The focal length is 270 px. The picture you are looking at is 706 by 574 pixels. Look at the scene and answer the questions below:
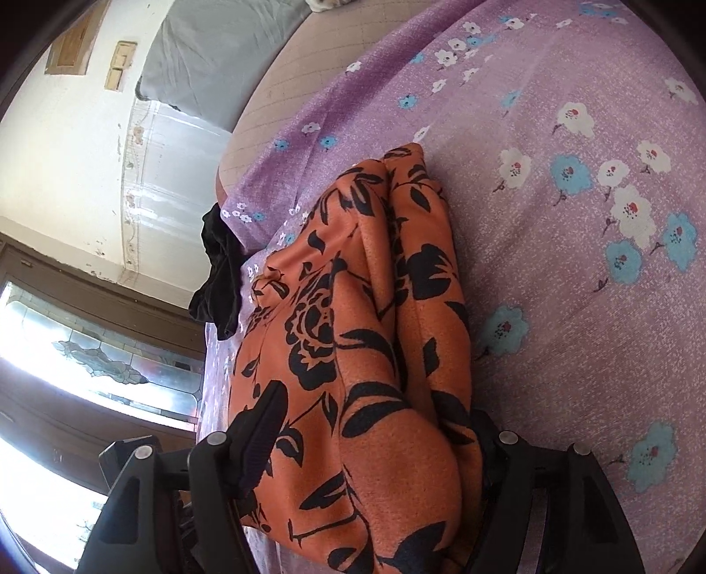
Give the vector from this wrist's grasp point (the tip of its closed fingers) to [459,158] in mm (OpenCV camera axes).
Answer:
(68, -141, 26)

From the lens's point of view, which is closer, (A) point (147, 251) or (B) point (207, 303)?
(B) point (207, 303)

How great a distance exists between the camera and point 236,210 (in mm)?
477

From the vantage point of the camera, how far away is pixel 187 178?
683 mm

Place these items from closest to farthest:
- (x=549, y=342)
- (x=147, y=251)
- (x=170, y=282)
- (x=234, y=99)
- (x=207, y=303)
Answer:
(x=549, y=342) < (x=234, y=99) < (x=207, y=303) < (x=147, y=251) < (x=170, y=282)

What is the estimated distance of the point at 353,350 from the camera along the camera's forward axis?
0.288 feet

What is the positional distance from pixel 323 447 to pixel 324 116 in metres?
0.393

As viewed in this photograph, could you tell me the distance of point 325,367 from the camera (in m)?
0.126

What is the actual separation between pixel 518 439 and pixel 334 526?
7.5cm

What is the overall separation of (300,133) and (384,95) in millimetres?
144

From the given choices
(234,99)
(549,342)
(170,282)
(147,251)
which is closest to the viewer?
(549,342)

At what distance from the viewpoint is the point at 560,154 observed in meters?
0.090

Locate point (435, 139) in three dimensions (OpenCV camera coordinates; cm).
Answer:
(6.3, -13.9, 18.2)

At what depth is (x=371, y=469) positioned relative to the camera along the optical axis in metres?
0.062

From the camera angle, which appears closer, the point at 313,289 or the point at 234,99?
the point at 313,289

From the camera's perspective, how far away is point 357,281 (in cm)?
10.7

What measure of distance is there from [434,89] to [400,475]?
31.8 centimetres

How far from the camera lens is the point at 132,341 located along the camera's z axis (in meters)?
0.953

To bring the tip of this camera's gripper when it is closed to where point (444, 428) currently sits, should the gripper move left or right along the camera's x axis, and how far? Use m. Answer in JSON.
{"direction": "right", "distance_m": 0.026}

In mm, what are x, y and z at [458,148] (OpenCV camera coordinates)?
(71, -116, 158)

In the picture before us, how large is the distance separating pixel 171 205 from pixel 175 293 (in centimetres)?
56.8

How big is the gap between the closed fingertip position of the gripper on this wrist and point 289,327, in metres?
0.059

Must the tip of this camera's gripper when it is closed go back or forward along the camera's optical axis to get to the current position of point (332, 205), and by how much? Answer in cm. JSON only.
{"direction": "forward", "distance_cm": 2.8}

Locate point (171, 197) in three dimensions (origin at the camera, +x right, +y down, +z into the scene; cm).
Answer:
(-66.0, -40.6, 73.4)

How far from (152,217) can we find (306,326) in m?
1.075

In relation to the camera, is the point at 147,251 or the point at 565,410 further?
the point at 147,251

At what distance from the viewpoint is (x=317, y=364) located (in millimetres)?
130
